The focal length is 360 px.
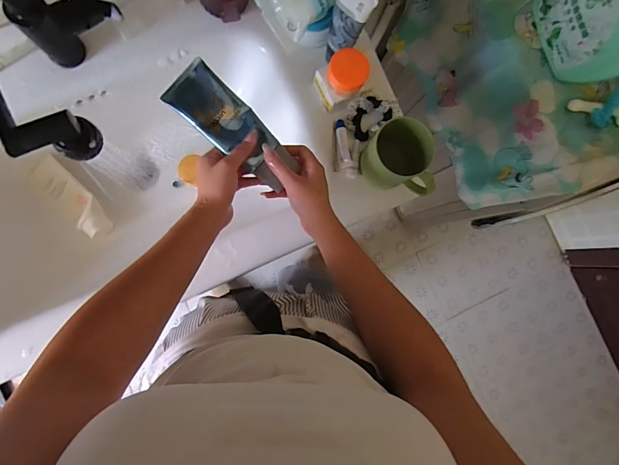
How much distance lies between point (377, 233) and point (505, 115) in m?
0.810

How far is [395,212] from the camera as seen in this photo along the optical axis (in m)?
1.475

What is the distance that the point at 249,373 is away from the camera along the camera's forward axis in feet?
0.989

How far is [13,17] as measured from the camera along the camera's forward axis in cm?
43.7

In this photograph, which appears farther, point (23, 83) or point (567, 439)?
point (567, 439)

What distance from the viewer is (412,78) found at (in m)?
1.019

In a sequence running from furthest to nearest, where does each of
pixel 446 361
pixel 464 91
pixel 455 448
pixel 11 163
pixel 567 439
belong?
pixel 567 439, pixel 464 91, pixel 11 163, pixel 446 361, pixel 455 448

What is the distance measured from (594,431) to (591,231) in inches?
32.40

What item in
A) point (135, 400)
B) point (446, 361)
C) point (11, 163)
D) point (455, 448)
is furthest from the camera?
point (11, 163)

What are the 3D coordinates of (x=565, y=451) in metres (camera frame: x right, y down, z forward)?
(1.007, 0.861, 1.438)

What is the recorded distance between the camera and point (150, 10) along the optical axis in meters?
0.558

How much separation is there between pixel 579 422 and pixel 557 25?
157.3 centimetres

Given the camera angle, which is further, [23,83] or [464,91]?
[464,91]

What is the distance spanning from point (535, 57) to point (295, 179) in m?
0.541

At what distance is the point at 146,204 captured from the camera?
68.8 centimetres

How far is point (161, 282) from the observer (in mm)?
382

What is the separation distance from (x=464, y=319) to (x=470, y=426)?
123.3 cm

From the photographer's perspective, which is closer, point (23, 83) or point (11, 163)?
point (23, 83)

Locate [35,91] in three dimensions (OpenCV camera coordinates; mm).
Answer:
(-399, -206, 533)

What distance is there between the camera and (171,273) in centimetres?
39.4

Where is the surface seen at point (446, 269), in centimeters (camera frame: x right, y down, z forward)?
(57.0, 15.5, 151.8)

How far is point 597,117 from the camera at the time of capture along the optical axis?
655 mm

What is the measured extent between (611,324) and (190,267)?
181.1 centimetres
